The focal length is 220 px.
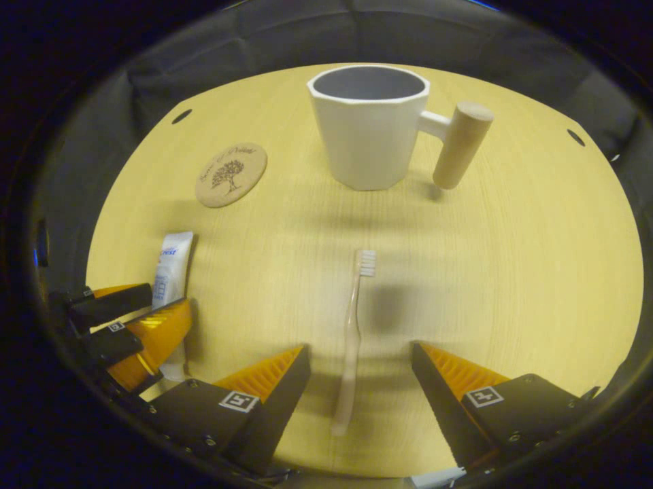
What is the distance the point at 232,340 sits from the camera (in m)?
0.162

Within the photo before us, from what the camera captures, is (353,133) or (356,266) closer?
(353,133)

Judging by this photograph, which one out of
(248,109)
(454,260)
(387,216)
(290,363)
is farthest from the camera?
(248,109)

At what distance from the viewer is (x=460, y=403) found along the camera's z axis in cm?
5.8

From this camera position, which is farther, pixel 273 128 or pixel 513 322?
pixel 273 128

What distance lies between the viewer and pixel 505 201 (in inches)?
6.42

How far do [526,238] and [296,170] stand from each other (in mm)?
233

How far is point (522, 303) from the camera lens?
12.9 cm

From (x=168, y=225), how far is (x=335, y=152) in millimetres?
206

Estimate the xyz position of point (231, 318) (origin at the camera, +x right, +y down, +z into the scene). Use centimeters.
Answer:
(-8.2, 6.8, 16.8)

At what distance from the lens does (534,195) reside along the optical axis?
16.0 cm

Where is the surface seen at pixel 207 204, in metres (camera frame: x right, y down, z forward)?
(-0.124, -0.049, 0.208)

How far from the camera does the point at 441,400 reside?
2.92 inches

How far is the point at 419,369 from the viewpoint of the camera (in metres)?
0.116

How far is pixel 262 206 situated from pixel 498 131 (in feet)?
1.018

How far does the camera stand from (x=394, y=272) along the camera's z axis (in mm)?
159

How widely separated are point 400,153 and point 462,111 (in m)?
0.064

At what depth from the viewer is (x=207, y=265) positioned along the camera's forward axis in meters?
0.187

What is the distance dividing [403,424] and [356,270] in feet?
0.505

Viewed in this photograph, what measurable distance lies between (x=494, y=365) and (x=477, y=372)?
0.243ft

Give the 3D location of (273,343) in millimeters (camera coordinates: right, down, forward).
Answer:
(-44, 86, 156)

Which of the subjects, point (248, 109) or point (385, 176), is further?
point (248, 109)

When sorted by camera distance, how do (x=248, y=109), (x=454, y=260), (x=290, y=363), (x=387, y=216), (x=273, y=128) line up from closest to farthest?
(x=290, y=363) → (x=454, y=260) → (x=387, y=216) → (x=273, y=128) → (x=248, y=109)
